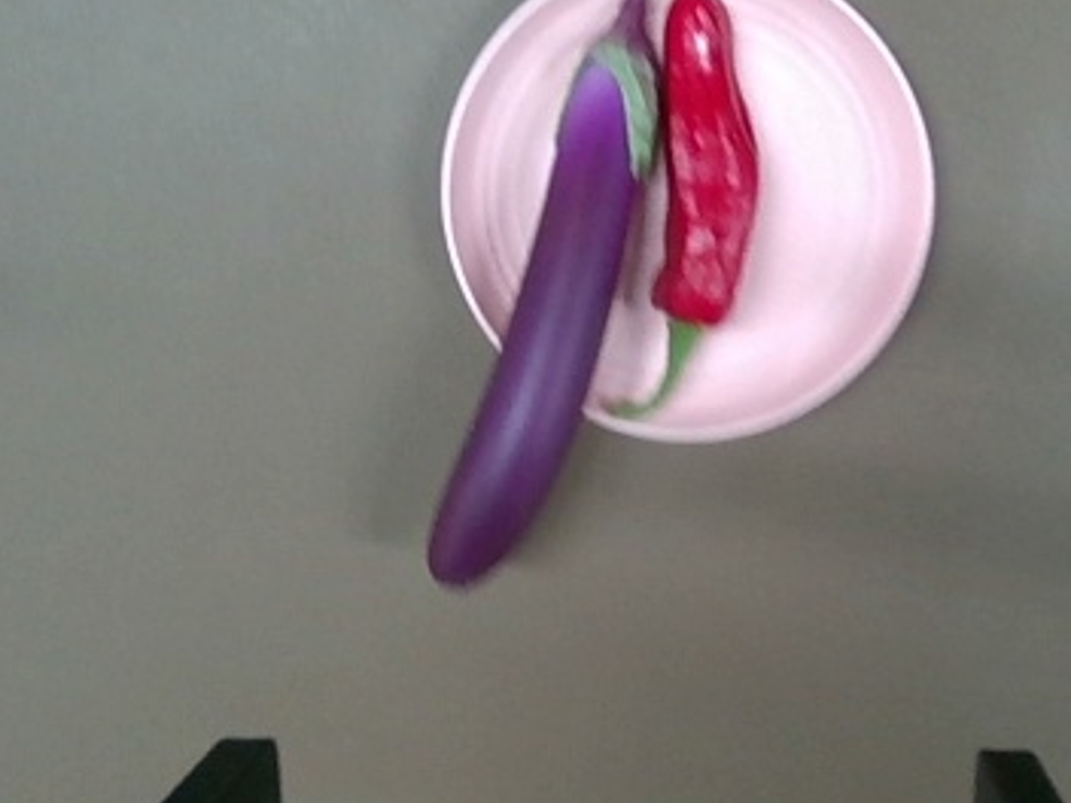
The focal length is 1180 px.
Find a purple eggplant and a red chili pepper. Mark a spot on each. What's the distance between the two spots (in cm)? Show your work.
Purple eggplant: at (515, 448), depth ≈ 44.9 cm
Red chili pepper: at (710, 132), depth ≈ 46.3 cm
Gap across the image ≈ 14.4 cm
Depth gap = 46.3 − 44.9 = 1.4 cm
Distance = √(gap across the image² + depth gap²) = √(14.4² + 1.4²) = 14.5 cm
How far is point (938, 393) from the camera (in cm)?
52.3
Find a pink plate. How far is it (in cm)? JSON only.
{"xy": [838, 250], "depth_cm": 50.1}
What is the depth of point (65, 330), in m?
0.502
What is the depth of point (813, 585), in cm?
53.7
